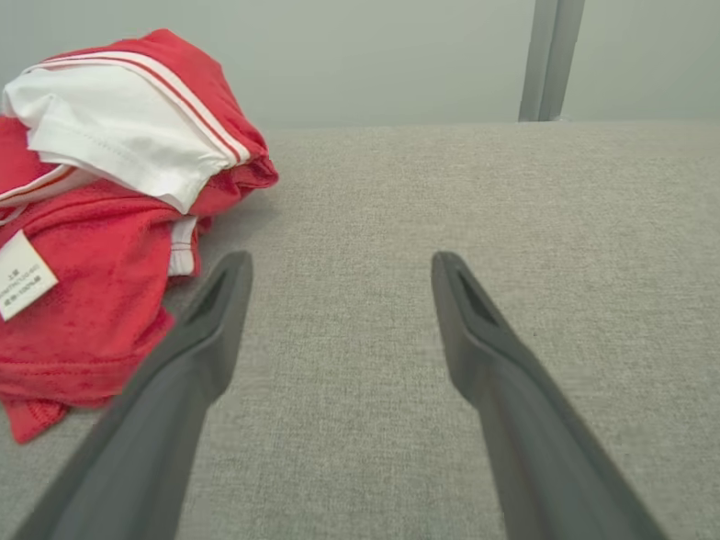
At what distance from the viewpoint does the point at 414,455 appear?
18.3 cm

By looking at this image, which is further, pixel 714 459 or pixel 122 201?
pixel 122 201

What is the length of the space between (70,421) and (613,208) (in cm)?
32.9

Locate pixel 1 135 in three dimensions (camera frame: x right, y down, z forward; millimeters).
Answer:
(-190, -71, 215)

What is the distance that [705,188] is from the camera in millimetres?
306

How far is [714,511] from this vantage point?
165 millimetres

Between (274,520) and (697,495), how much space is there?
0.154 meters

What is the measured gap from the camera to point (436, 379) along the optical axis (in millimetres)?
206

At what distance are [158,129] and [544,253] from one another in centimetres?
22.8

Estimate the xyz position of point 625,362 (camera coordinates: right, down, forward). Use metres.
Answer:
(0.118, 0.041, 0.208)

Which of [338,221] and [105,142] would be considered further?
[338,221]

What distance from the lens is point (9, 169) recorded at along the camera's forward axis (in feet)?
0.663

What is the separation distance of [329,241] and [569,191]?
0.552ft

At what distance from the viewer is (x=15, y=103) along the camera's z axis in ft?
0.644

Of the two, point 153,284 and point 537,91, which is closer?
point 153,284

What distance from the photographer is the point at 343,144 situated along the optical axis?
0.402 meters

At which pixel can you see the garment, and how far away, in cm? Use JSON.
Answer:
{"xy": [79, 228], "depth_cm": 19.5}

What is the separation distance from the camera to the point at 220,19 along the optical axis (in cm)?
65.3
